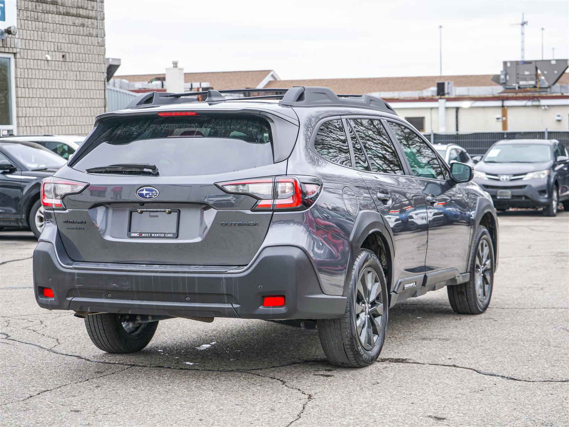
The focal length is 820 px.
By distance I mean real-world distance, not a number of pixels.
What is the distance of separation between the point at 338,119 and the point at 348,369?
5.57ft

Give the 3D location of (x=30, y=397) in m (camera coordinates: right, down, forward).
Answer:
(-1.47, 1.07, 4.77)

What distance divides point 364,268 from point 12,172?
9603 mm

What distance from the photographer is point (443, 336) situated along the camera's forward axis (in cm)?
655

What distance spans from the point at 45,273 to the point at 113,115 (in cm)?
109

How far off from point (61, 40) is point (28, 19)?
1.21 metres

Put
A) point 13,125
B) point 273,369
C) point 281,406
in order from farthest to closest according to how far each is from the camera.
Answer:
point 13,125 > point 273,369 > point 281,406

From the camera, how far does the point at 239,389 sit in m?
4.91

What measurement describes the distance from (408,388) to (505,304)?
3.35m

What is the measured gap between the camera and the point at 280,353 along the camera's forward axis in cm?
592

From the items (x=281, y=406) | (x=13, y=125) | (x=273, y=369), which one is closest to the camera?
(x=281, y=406)

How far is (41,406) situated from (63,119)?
19.3 meters

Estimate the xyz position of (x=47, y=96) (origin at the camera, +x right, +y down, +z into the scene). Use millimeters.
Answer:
(-6461, -3175, 22453)

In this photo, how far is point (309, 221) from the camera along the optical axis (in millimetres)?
4781

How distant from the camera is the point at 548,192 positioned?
1878 centimetres

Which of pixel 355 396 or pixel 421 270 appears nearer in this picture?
pixel 355 396

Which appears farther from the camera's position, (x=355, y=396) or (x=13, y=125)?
(x=13, y=125)

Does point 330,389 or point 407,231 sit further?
point 407,231

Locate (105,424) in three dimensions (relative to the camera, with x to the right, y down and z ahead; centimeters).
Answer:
(-93, 109, 427)

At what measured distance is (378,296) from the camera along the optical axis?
562 cm

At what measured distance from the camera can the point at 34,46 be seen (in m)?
22.0

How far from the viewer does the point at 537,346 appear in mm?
6113

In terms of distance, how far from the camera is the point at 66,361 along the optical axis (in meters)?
5.68
